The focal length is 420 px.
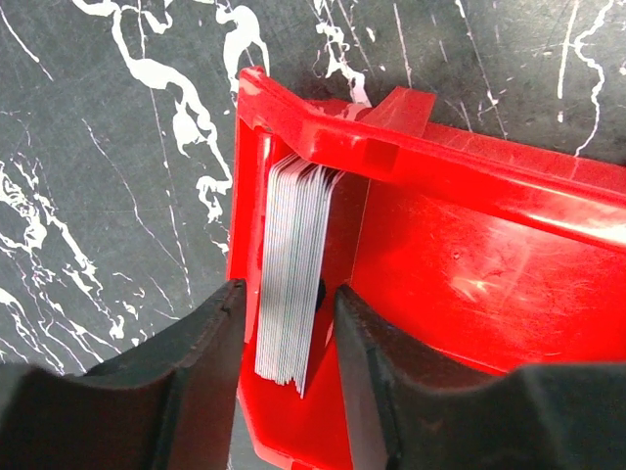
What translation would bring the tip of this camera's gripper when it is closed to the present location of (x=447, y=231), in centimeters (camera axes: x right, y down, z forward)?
(6.2, -2.0, 1.9)

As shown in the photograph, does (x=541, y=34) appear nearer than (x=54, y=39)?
Yes

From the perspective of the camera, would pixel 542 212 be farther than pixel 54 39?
No

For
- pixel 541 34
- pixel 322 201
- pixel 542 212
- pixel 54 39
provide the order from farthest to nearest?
pixel 54 39, pixel 541 34, pixel 322 201, pixel 542 212

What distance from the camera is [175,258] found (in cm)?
22.5

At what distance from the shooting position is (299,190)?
11.6 cm

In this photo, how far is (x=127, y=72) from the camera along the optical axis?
0.186m

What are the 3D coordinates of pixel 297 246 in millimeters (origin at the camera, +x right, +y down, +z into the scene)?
(-5, 3, 124)

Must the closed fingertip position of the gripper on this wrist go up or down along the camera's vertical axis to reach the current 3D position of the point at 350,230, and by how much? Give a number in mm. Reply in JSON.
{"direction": "up", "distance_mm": 21}

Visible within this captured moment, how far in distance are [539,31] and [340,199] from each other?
0.277 feet

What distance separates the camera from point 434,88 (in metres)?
0.154

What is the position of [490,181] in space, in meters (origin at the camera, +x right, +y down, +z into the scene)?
(0.034, -0.010, 0.082)

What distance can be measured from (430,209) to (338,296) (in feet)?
0.182

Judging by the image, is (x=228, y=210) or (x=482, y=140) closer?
(x=482, y=140)

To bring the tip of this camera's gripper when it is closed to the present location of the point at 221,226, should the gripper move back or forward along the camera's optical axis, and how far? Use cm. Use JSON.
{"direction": "forward", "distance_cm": 5.8}

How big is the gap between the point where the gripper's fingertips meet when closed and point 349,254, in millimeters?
33

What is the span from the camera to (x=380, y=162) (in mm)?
89

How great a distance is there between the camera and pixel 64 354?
0.980ft

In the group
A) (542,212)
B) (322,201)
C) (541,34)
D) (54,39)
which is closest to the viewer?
(542,212)

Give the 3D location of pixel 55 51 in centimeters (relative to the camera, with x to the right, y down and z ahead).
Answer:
(-12.1, -8.6, 19.2)

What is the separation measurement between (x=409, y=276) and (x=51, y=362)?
28.2 centimetres

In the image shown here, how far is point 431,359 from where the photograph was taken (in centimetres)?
8.1

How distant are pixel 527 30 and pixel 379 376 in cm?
12.5

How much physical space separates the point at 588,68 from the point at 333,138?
0.336 ft

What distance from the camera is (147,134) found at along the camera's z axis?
0.645 ft

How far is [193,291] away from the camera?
0.232 m

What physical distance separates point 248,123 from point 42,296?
24.4 centimetres
